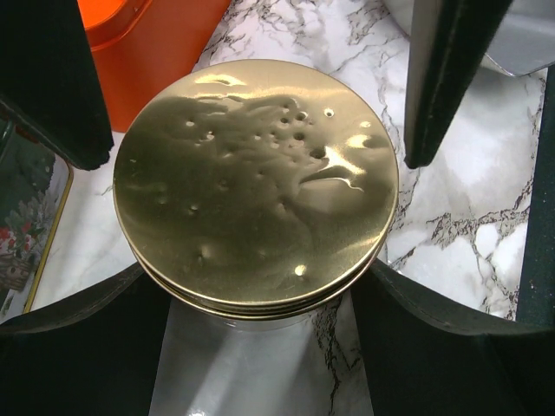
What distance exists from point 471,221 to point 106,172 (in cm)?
18.2

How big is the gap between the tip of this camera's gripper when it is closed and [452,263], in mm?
85

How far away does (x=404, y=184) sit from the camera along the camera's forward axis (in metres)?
0.17

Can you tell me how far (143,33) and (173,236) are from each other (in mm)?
110

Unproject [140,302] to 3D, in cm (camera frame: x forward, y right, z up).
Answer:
(10.2, -4.2, -2.7)

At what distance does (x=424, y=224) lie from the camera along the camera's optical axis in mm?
161

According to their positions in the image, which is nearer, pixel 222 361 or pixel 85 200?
pixel 222 361

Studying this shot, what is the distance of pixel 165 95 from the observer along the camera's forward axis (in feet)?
0.35

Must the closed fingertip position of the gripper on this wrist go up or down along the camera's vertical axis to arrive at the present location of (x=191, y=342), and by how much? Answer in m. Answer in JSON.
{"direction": "down", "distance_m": 0.035}

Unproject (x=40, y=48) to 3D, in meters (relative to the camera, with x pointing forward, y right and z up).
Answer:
(0.079, -0.056, 0.038)

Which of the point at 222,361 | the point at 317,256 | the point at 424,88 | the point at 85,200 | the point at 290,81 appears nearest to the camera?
the point at 424,88

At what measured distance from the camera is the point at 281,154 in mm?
97

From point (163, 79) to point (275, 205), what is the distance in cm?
12.2

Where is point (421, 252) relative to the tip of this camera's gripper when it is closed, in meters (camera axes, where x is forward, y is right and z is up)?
(0.006, 0.071, 0.000)

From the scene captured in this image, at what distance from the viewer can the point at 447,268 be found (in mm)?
152

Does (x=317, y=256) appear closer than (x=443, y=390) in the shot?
No

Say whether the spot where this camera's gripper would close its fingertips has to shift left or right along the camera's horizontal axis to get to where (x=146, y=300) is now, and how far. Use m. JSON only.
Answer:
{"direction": "left", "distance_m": 0.035}

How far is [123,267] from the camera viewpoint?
15.3 centimetres

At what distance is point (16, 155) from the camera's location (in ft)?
0.44

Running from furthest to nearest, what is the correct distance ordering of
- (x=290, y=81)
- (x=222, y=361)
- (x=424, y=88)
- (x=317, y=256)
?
(x=222, y=361) → (x=290, y=81) → (x=317, y=256) → (x=424, y=88)

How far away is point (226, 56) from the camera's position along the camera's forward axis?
0.673 ft

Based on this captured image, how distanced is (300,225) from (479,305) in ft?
0.35

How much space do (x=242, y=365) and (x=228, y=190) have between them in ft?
0.26

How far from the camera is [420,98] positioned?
0.211 feet

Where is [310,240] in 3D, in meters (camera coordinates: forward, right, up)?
(0.088, 0.008, -0.007)

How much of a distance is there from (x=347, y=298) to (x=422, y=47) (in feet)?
0.35
